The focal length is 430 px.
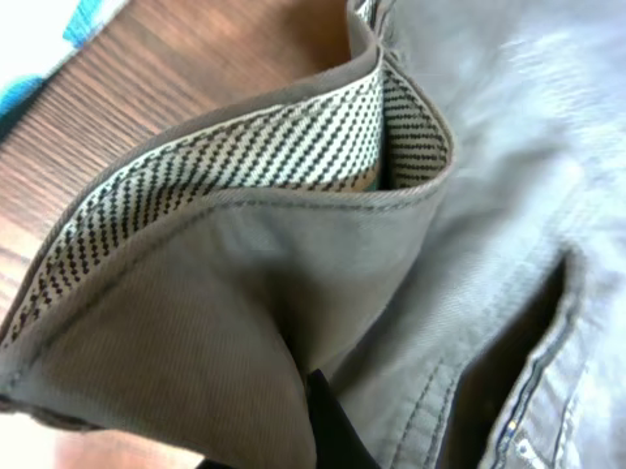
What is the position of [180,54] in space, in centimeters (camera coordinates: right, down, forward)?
(-4.4, -5.9, 13.7)

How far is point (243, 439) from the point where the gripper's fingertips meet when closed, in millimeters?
35

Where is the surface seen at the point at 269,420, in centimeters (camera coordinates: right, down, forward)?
(-0.7, 3.0, 6.7)

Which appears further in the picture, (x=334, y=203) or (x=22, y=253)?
(x=22, y=253)

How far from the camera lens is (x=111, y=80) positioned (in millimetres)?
138

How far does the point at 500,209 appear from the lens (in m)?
0.166

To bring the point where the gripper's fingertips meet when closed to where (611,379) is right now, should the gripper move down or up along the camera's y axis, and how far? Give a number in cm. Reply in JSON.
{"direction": "down", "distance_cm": 3.6}

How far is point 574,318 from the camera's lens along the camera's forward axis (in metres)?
0.191

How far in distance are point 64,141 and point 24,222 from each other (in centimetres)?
3.7

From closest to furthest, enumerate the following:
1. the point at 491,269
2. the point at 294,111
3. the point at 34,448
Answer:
the point at 294,111
the point at 491,269
the point at 34,448

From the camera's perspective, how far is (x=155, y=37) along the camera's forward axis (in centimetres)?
13.4

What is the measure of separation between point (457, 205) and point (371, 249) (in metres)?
0.088

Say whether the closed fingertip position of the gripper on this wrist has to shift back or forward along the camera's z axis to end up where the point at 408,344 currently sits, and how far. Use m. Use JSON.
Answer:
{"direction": "forward", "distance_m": 0.094}

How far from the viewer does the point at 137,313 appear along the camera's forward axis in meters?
0.077

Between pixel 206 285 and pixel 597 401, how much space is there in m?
0.219

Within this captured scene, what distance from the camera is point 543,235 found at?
0.561 feet

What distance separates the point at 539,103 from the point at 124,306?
5.86 inches

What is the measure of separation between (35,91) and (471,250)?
169 mm

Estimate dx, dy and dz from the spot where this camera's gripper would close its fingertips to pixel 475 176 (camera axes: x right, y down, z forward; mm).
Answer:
(66, -56, 67)

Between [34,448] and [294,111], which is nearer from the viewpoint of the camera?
[294,111]

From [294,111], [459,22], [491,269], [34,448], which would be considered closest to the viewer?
[294,111]

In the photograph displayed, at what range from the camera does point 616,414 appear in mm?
216

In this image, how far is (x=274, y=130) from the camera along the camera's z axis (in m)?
0.078

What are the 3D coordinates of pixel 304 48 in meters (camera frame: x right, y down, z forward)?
(-0.003, -0.061, 0.139)

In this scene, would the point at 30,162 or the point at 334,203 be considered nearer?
the point at 334,203

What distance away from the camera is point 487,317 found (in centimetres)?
18.5
